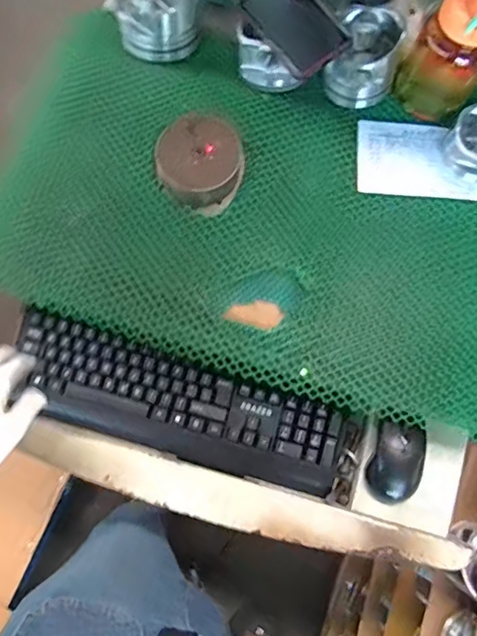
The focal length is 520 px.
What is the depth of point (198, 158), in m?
0.603
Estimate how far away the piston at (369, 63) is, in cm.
65.3
